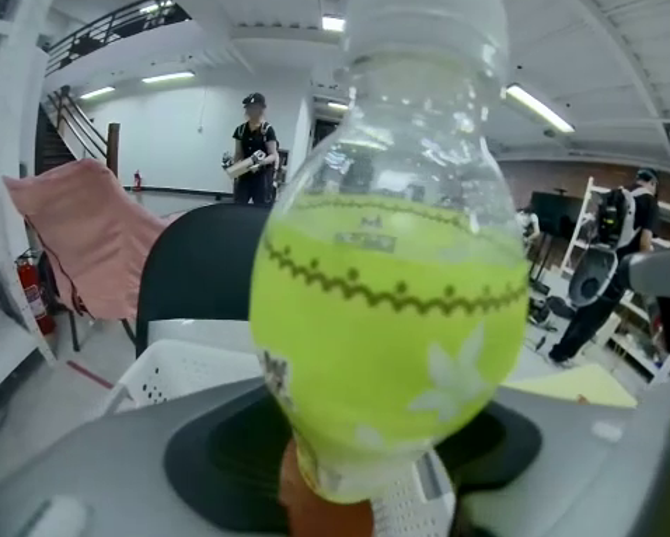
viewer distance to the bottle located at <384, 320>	6cm
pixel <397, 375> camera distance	6cm
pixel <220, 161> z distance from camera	347cm
